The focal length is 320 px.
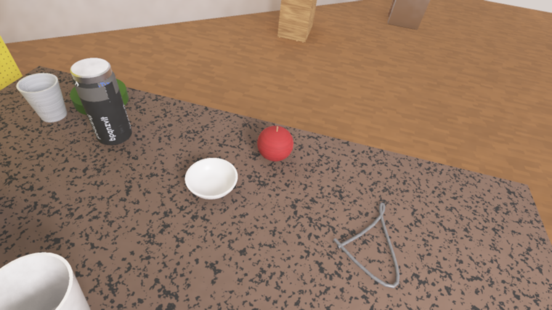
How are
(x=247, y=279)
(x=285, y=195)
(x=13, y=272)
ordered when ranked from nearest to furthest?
1. (x=13, y=272)
2. (x=247, y=279)
3. (x=285, y=195)

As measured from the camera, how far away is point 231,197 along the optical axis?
0.542 m

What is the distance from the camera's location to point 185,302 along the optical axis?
0.419m

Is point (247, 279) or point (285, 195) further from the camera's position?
point (285, 195)

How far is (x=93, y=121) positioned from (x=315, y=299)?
1.528ft

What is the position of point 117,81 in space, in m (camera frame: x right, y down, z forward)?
(-0.349, -0.162, 0.701)

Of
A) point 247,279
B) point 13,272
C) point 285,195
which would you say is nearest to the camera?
point 13,272

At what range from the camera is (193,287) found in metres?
0.433

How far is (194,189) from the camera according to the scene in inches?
20.99

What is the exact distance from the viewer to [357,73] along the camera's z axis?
2.509 metres

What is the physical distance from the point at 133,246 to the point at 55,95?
34.7cm

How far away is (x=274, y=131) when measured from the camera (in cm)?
57.5

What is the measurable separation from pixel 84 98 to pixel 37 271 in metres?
0.279

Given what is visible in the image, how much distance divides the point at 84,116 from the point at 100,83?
0.595 feet

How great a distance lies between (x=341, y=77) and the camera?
244.8 centimetres

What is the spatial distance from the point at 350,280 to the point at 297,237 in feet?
0.322

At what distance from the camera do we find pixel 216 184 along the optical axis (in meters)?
0.554

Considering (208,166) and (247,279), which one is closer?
(247,279)

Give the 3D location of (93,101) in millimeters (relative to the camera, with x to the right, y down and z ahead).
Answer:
(-299, -87, 520)

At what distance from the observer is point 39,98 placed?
0.578 m

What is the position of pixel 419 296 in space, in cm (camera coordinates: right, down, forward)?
(20.6, 20.3, 45.4)

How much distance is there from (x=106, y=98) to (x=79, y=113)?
0.177m
